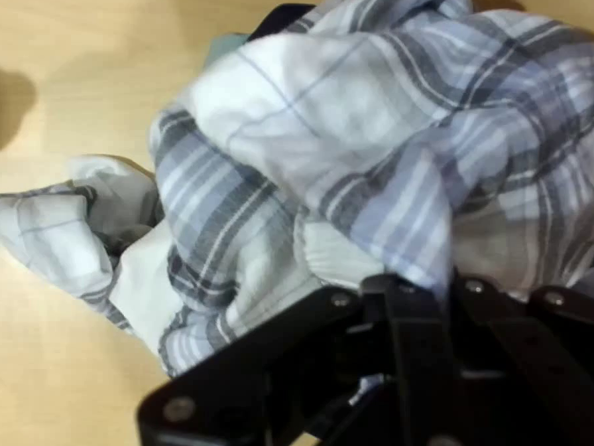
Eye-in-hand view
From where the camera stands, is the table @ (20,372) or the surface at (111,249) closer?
The surface at (111,249).
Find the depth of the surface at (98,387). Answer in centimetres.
40.0 cm.
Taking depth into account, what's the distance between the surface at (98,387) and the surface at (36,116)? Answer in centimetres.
21.6 cm.
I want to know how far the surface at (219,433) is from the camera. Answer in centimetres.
8.7 cm.
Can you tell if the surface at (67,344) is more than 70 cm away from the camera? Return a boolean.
False
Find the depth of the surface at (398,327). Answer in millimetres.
101 mm.
